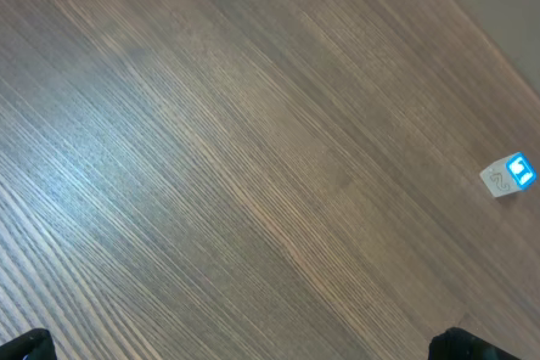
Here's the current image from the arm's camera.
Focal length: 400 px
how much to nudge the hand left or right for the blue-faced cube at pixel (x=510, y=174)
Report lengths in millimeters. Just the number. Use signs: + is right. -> 253
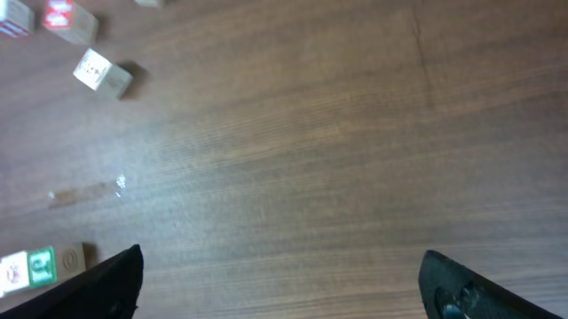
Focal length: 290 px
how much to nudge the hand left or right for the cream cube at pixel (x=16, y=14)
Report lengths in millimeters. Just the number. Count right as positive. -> -299
